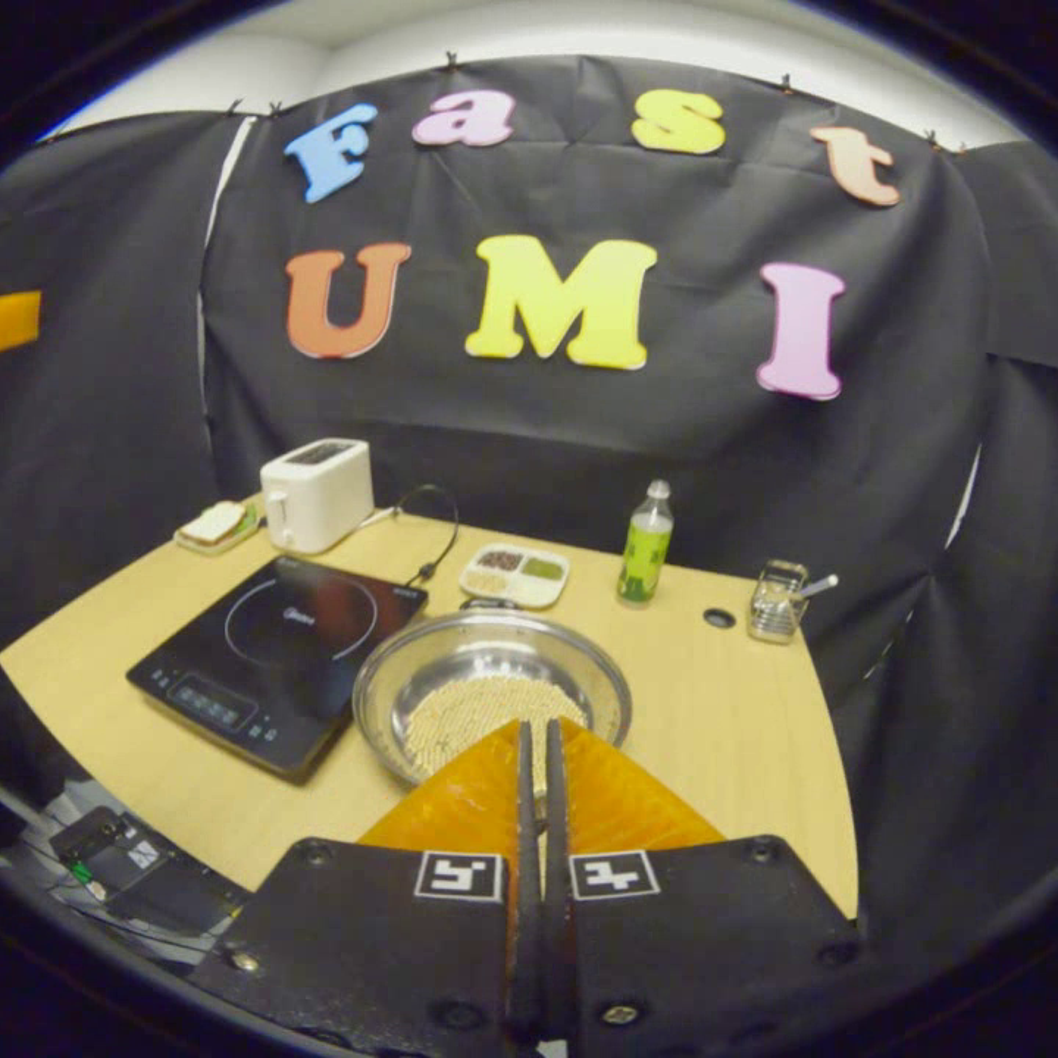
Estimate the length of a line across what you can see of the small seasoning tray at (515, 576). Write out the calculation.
Actual span ~ 16.1 cm
Edges: (466, 566), (564, 585)
Span in pixels = sqrt((564 - 466)**2 + (585 - 566)**2) = 100 px
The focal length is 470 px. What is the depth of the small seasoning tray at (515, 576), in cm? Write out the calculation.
Distance = focal length * actual span / span in pixels = 470 * 16.1 / 100 = 75.7 cm
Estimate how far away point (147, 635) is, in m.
0.485
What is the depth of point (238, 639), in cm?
46.8
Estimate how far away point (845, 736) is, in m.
0.932
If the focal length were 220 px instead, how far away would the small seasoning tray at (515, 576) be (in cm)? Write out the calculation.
Distance = focal length * actual span / span in pixels = 220 * 16.1 / 100 = 35.4 cm
